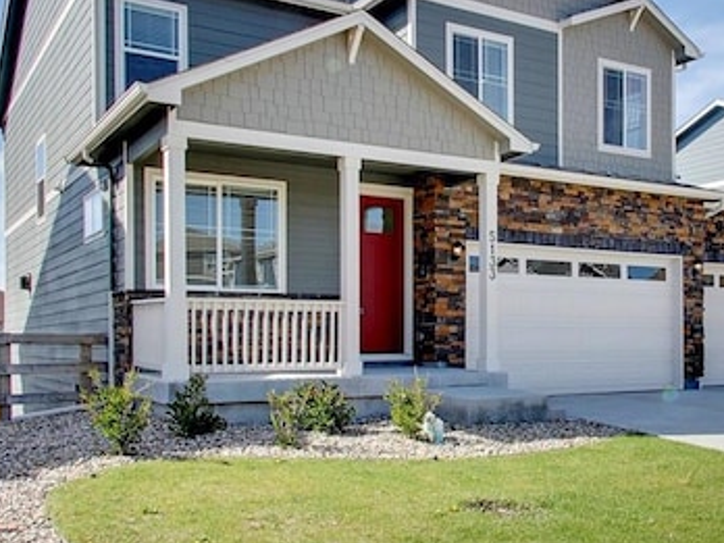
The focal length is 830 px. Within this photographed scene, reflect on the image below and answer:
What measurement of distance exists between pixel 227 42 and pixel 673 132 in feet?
28.3

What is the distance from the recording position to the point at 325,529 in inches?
208

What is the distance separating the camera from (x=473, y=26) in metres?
14.1

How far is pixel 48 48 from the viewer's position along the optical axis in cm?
1506

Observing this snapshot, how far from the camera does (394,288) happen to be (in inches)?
508

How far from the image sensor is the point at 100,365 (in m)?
12.2

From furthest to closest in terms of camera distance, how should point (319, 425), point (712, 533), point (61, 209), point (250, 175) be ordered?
point (61, 209), point (250, 175), point (319, 425), point (712, 533)

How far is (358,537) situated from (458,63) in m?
10.3

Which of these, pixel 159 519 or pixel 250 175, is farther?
pixel 250 175

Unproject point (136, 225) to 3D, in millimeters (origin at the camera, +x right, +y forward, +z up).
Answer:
(-3018, 11395, 597)

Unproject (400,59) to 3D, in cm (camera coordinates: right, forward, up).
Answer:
(51, 1095, 274)

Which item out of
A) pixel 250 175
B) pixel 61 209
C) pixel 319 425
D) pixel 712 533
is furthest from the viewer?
pixel 61 209

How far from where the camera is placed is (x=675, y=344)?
1482cm

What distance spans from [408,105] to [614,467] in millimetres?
5620

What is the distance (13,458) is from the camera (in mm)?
7961

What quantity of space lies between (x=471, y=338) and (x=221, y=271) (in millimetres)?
3756

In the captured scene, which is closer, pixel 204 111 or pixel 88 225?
pixel 204 111

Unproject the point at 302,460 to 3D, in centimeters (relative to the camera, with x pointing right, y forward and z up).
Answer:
(-55, 773, -178)

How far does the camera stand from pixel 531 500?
617 centimetres

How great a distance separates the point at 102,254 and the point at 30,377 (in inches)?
223

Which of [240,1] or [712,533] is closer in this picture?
[712,533]

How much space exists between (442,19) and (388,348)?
548 centimetres

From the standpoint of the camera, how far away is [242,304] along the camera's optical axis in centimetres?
1020
